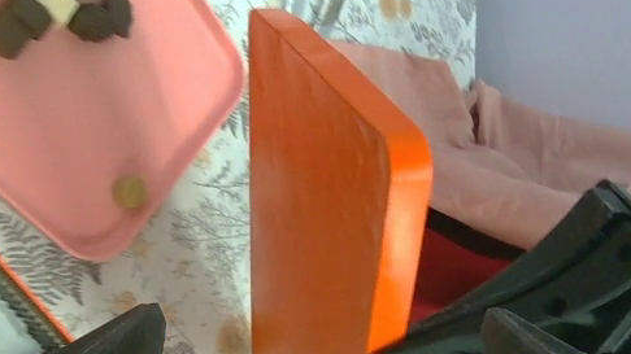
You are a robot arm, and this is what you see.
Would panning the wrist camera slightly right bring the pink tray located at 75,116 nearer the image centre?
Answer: No
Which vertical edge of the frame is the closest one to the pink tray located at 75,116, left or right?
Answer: Left
